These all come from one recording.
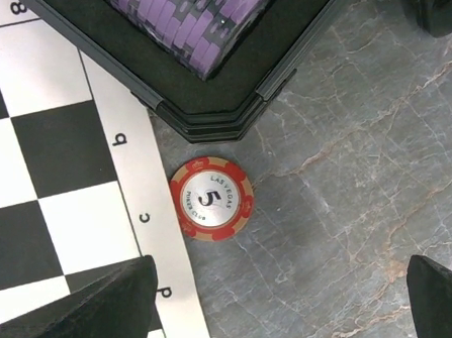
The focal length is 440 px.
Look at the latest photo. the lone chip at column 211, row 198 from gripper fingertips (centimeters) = 7.0
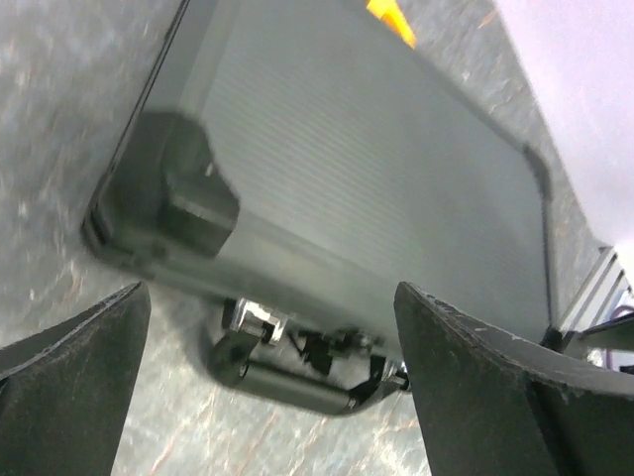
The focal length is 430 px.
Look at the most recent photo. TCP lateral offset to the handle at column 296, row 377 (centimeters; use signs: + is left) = -1.5
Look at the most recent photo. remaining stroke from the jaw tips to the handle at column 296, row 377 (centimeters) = 3.2
